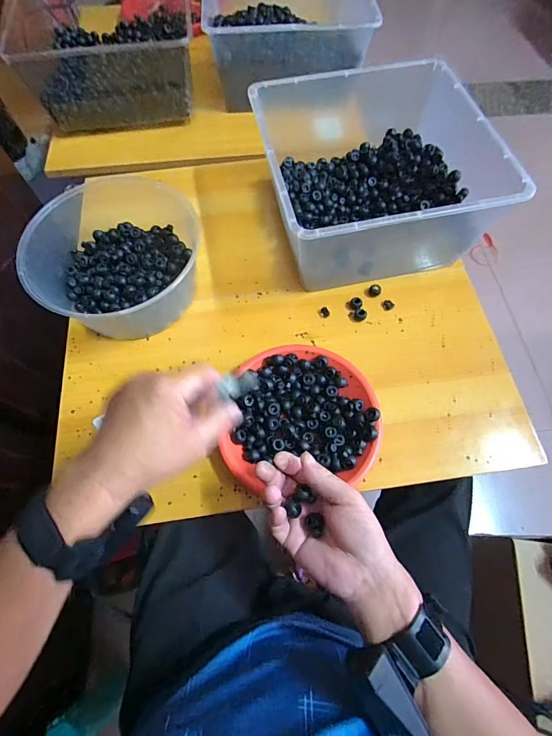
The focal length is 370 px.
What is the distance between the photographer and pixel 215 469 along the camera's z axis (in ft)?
1.47

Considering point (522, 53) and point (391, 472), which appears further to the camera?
point (522, 53)

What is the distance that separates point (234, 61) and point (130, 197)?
0.33m

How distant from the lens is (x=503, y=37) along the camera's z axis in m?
1.53

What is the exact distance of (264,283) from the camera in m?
0.56

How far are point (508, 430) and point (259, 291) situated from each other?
1.255 ft

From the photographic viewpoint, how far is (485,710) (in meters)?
0.28

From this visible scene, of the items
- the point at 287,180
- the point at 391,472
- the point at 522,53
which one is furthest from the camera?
the point at 522,53

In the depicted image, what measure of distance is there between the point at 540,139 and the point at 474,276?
89.6 centimetres

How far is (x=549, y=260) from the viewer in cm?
168.3

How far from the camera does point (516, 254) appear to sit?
182.1 centimetres

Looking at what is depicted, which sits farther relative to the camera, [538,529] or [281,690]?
[538,529]

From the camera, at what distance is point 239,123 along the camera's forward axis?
26.90 inches

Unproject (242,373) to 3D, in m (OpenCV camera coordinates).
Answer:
(-0.043, 0.007, 0.468)

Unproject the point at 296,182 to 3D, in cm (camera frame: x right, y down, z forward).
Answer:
(3.2, -29.1, 57.6)

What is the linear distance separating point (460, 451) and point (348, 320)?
0.730 feet

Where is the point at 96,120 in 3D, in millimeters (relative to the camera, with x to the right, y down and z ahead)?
(-321, -443, 656)

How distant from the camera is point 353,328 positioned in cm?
52.2

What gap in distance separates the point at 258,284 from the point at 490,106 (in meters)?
1.46

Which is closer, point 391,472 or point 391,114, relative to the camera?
point 391,472

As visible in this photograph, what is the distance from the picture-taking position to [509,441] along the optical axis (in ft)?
1.50

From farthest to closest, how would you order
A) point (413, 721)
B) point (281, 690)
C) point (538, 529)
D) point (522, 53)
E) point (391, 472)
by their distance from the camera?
point (522, 53)
point (538, 529)
point (391, 472)
point (281, 690)
point (413, 721)

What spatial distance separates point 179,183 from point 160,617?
63.7 centimetres
